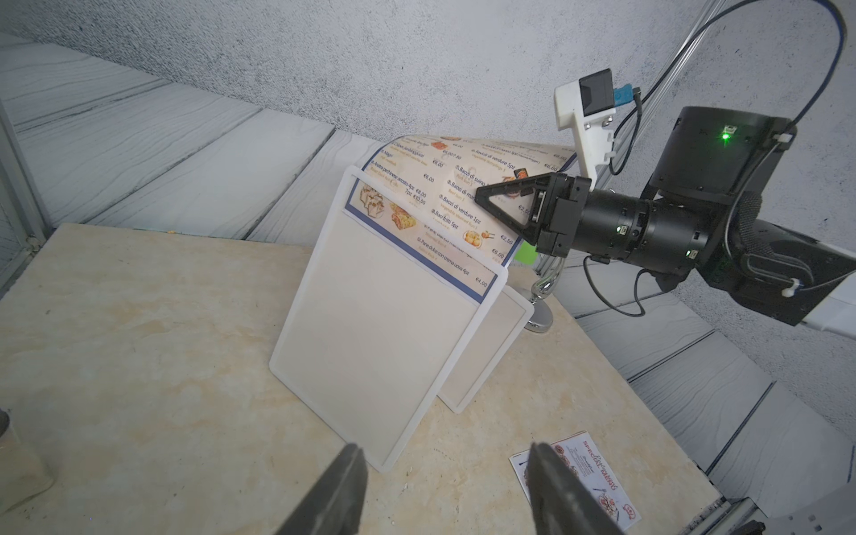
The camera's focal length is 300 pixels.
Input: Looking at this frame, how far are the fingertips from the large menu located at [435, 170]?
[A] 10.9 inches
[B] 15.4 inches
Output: A
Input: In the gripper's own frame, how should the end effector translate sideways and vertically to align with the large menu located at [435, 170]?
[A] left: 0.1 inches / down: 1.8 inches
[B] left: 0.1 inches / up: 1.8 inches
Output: B
